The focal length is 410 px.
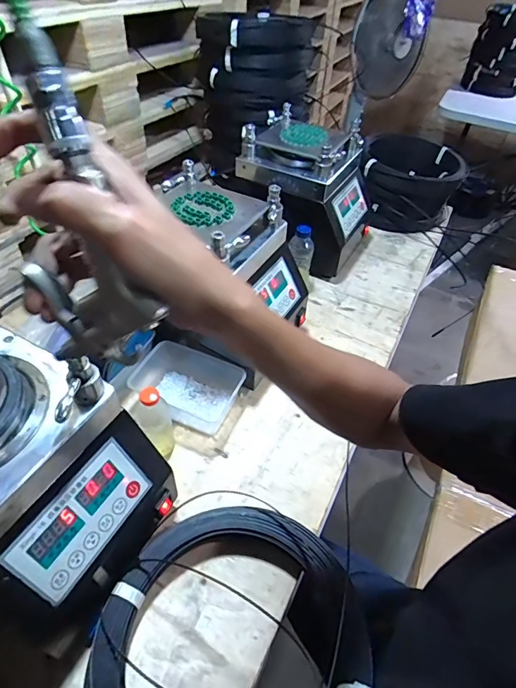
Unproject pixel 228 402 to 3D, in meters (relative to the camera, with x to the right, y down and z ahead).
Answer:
(-0.051, 0.103, 0.721)

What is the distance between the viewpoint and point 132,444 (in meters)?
0.50

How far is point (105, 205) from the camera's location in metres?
0.21

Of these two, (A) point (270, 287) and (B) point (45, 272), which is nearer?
(B) point (45, 272)

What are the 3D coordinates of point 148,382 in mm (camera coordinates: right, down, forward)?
(-205, 72, 774)

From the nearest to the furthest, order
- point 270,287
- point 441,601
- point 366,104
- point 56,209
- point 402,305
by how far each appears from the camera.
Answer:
point 56,209, point 441,601, point 270,287, point 402,305, point 366,104

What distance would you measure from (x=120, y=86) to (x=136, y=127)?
0.11 meters

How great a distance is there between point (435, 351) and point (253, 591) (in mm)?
1712

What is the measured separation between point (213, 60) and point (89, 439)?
1069 millimetres

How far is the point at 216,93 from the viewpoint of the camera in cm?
115.9

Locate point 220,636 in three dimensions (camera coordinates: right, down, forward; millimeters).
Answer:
(-46, 358, 506)

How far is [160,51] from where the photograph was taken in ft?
3.83

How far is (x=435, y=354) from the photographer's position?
1.98 m

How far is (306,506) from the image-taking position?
0.62 metres

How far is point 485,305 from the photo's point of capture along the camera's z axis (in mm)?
1251

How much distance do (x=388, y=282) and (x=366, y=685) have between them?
0.81 meters

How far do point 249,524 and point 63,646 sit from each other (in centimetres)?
24.3

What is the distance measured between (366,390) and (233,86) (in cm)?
106.7

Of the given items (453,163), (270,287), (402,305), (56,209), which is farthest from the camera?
(453,163)

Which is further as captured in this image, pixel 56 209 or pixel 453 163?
pixel 453 163

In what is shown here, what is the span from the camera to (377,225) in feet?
3.92

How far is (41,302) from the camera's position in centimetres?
25.2
